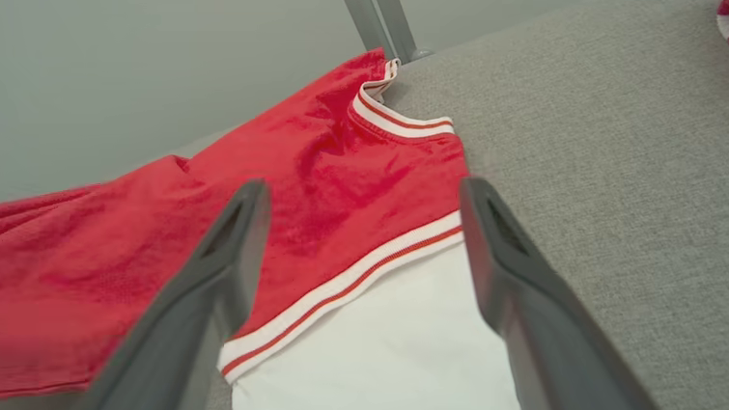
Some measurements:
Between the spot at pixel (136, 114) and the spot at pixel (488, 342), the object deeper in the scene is the spot at pixel (136, 114).
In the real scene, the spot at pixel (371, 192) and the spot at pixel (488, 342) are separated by 11.7 cm, point to point.
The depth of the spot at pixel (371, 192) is 29.1 cm.
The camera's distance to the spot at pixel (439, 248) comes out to 24.4 cm.
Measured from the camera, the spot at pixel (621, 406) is 6.4 cm away.
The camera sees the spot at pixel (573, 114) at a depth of 28.6 cm.
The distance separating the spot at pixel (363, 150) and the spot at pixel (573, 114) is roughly 13.6 cm.
